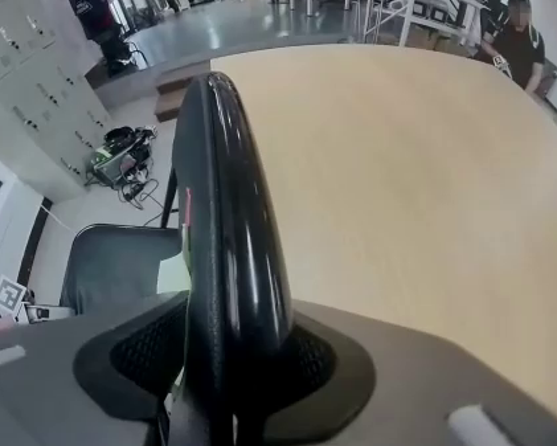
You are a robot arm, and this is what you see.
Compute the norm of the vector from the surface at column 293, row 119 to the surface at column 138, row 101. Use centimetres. 223.0 cm
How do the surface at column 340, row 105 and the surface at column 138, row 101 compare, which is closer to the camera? the surface at column 340, row 105
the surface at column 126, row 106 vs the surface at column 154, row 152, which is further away the surface at column 126, row 106
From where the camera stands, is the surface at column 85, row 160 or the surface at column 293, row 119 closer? the surface at column 293, row 119
